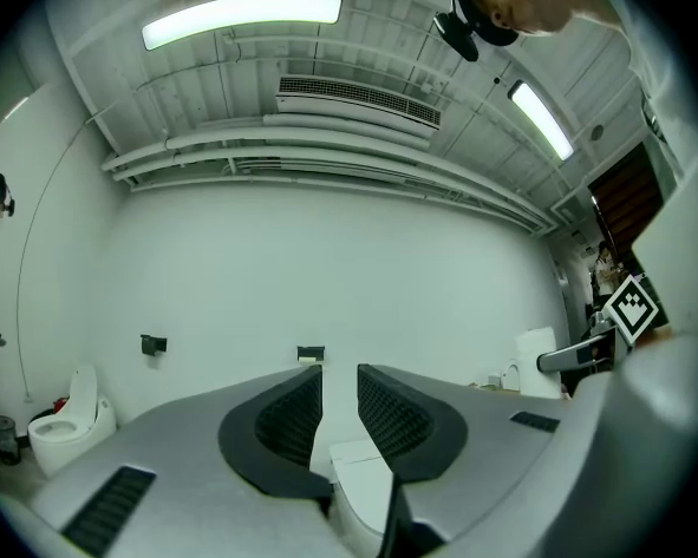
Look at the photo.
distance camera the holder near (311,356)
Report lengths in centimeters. 113.3 cm.
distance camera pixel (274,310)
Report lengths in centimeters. 117.4 cm.
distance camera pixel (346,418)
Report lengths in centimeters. 106.3 cm.
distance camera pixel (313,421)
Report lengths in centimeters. 9.6 cm.
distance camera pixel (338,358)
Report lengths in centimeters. 118.3 cm.
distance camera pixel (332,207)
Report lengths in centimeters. 155.8 cm.
